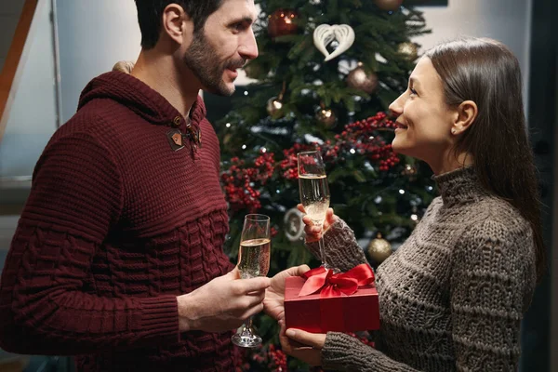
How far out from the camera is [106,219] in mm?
1326

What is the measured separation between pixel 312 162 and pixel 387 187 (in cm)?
142

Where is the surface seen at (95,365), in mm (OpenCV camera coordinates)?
(-484, 475, 1516)

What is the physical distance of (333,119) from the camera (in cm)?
295

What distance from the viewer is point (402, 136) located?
5.34ft

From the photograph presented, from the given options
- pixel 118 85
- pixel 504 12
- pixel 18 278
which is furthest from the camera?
pixel 504 12

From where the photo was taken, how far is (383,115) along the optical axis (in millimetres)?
2814

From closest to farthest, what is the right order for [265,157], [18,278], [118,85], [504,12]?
[18,278]
[118,85]
[265,157]
[504,12]

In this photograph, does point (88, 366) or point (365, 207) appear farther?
point (365, 207)

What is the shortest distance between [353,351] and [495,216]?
51 cm

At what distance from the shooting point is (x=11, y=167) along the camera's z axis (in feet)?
8.69

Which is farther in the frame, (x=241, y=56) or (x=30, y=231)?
(x=241, y=56)

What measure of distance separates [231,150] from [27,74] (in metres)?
1.07

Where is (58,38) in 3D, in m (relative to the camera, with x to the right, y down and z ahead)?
(-1.35, -0.90, 3.51)

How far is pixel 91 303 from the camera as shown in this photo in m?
1.33

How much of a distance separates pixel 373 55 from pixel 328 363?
183 centimetres

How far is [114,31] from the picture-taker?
3.57m

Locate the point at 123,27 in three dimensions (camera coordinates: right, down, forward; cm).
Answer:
(-97, -99, 357)

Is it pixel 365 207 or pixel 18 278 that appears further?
pixel 365 207

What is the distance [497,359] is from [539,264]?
1.34ft

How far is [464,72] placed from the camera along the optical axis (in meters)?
1.51

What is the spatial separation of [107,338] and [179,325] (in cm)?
17

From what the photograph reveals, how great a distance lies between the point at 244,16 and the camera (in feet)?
5.15
